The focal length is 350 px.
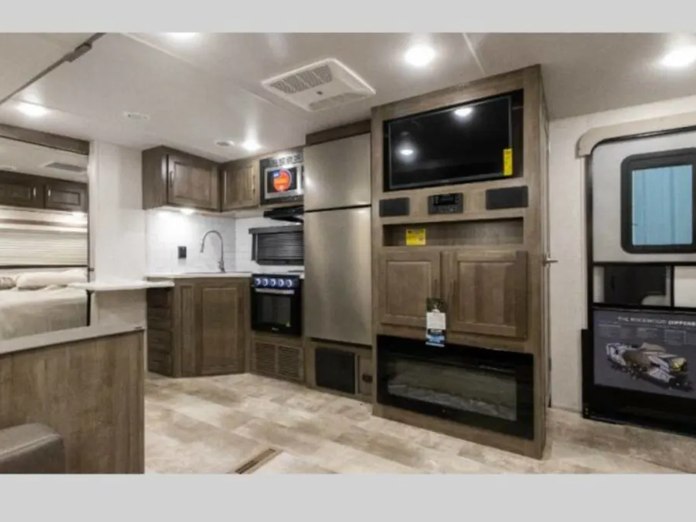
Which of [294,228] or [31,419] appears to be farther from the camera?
[294,228]

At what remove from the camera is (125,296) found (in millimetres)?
3392

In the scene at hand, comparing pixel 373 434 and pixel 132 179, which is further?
pixel 132 179

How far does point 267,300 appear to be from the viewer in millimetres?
3361

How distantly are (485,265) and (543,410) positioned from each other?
895mm

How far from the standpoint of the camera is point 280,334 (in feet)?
10.6

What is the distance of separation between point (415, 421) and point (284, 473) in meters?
0.93

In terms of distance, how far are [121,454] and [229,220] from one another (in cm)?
321

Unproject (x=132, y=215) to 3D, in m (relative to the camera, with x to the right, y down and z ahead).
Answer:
(-2.14, -0.45, 3.47)

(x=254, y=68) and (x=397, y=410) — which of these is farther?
(x=397, y=410)

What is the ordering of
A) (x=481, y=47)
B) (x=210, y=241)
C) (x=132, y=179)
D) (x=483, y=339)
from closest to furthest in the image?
(x=481, y=47) < (x=483, y=339) < (x=132, y=179) < (x=210, y=241)

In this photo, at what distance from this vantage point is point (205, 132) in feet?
9.57

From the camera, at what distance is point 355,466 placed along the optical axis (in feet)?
6.08

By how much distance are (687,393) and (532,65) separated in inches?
89.0

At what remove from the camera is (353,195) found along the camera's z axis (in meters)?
2.70

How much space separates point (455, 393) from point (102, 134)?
11.4 ft

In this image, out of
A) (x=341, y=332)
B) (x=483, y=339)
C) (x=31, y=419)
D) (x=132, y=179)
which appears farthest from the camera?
(x=132, y=179)

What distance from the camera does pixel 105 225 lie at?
3271 mm

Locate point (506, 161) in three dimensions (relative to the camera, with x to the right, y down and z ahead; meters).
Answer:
(0.92, -0.58, 2.00)

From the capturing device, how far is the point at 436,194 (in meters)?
2.22

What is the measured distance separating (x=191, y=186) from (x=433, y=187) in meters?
2.51

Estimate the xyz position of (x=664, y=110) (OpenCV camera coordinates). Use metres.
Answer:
(2.10, -1.00, 2.31)

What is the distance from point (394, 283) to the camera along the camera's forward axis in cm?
237
